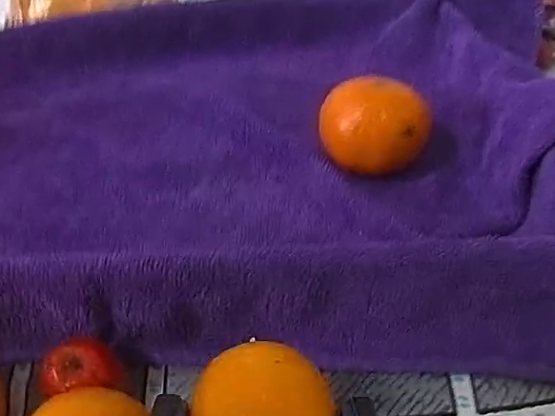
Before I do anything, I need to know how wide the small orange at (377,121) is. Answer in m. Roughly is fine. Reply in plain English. Close to 0.04 m.
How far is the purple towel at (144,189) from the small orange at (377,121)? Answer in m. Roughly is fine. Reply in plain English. I get 0.09 m.
